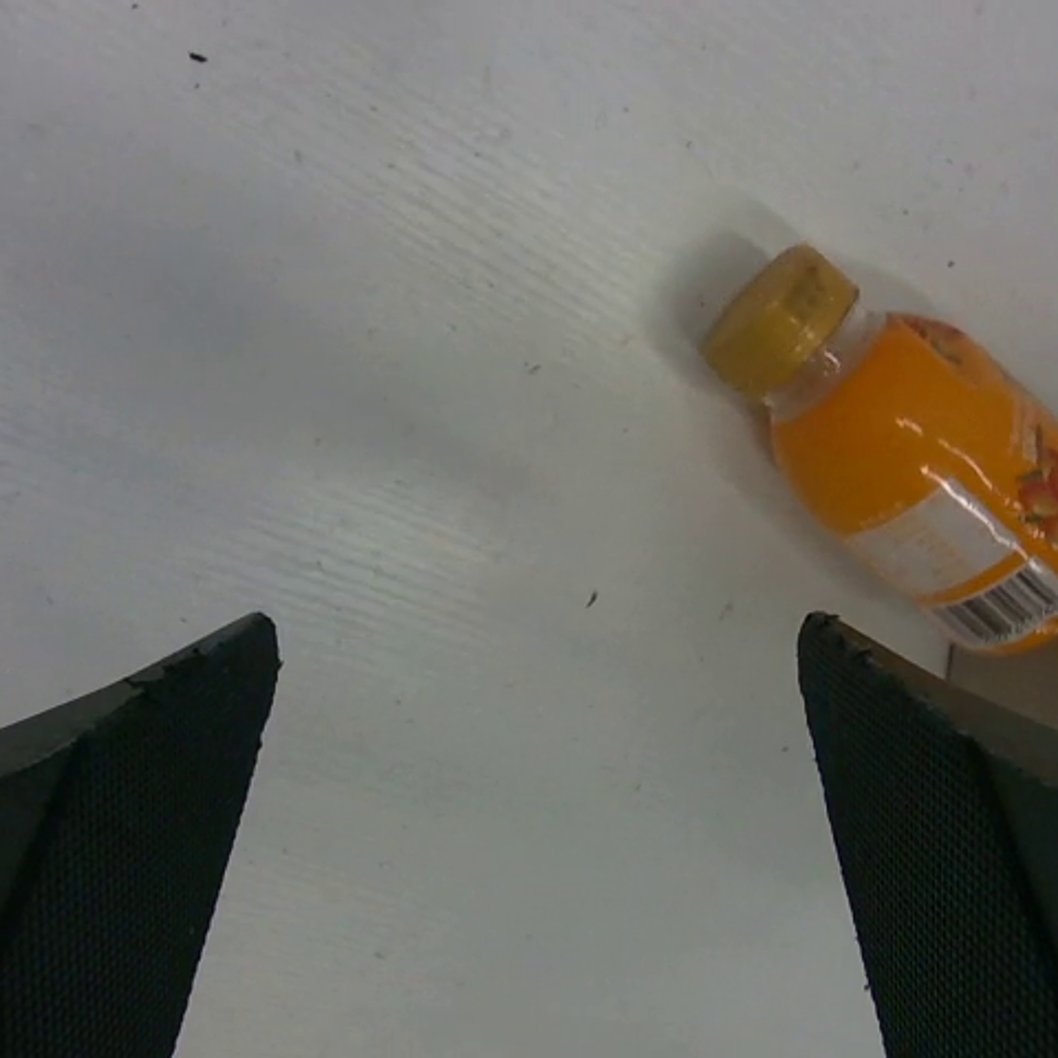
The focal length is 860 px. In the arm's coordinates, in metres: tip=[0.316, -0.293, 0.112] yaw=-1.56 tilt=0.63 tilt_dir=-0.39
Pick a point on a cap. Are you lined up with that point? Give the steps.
Cap: at (796, 298)
Going straight down, the gripper lands at: (440, 531)
Gap right in the picture: about 0.083 m
Gap up in the picture: about 0.063 m
Picture right, in the arm's axes = (cos(yaw), sin(yaw)) = (cos(-1.56), sin(-1.56)) = (0.011, -1.000)
Picture up, in the arm's axes = (-sin(yaw), cos(yaw)) = (1.000, 0.011)
Move = gap right * picture right + gap up * picture up = 0.083 * (0.011, -1.000) + 0.063 * (1.000, 0.011) = (0.064, -0.082) m
Target = tip + move = (0.316, -0.293) + (0.064, -0.082) = (0.380, -0.375) m
Distance to move = sqrt(0.064^2 + (-0.082)^2) = 0.104 m
Lined up (within 0.02 m)? 0.104 >= 0.02, so no
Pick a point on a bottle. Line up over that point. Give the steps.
Bottle: at (924, 457)
Going straight down, the gripper lands at: (440, 531)
Gap right in the picture: about 0.109 m
Gap up in the picture: about 0.027 m
Picture right, in the arm's axes = (cos(yaw), sin(yaw)) = (cos(-1.56), sin(-1.56)) = (0.011, -1.000)
Picture up, in the arm's axes = (-sin(yaw), cos(yaw)) = (1.000, 0.011)
Move = gap right * picture right + gap up * picture up = 0.109 * (0.011, -1.000) + 0.027 * (1.000, 0.011) = (0.028, -0.109) m
Target = tip + move = (0.316, -0.293) + (0.028, -0.109) = (0.344, -0.402) m
Distance to move = sqrt(0.028^2 + (-0.109)^2) = 0.113 m
Lined up already (within 0.02 m)? 0.113 >= 0.02, so no
